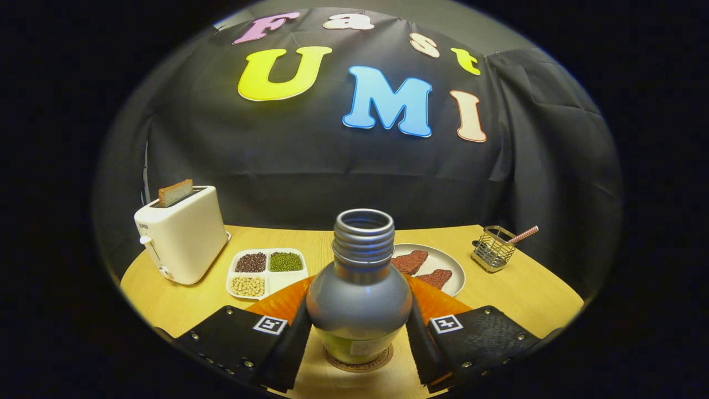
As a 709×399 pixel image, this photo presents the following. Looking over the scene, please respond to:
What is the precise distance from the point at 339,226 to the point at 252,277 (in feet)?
0.94

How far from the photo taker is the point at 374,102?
19.04 inches

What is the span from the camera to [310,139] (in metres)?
0.47

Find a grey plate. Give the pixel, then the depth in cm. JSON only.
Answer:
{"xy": [443, 266], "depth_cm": 34.1}

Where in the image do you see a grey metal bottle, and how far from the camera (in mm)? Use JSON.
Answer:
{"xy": [360, 293], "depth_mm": 87}

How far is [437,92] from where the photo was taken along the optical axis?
526 millimetres

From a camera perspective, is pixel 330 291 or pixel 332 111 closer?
pixel 330 291

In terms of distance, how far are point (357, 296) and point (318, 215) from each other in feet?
1.58

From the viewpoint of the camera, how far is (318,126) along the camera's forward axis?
1.533 ft

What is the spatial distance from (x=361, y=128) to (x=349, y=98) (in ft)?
0.39

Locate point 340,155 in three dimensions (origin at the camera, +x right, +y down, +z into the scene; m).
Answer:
(-0.055, -0.170, 0.510)

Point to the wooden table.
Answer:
[526,293]

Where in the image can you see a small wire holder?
[492, 248]

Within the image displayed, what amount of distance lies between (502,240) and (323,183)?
1.644 ft

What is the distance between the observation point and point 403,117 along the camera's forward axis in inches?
20.63

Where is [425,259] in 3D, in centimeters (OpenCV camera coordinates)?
(14.3, 13.2, 36.0)

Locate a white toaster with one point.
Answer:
(180, 236)

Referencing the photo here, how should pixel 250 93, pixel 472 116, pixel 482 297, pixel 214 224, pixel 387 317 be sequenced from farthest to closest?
pixel 472 116, pixel 250 93, pixel 214 224, pixel 482 297, pixel 387 317

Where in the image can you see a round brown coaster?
(383, 357)

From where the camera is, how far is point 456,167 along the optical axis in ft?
2.05

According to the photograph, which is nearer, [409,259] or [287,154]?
[409,259]

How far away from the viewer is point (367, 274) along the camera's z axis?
3.44 inches

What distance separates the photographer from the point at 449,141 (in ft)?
1.93
